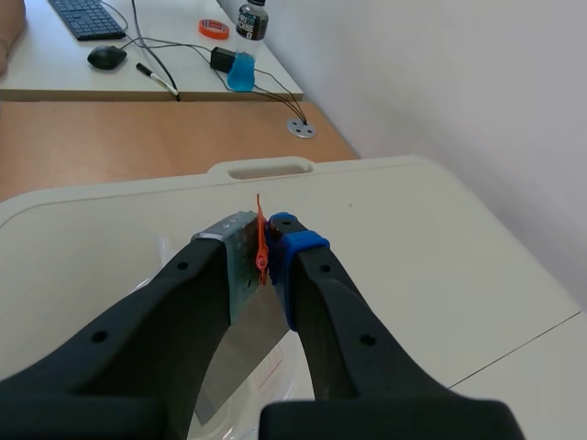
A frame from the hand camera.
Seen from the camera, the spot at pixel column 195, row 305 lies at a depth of 9 cm.
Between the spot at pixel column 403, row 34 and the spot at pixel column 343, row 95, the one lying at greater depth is the spot at pixel column 343, row 95.
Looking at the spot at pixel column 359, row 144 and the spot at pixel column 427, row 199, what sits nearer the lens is the spot at pixel column 427, row 199.
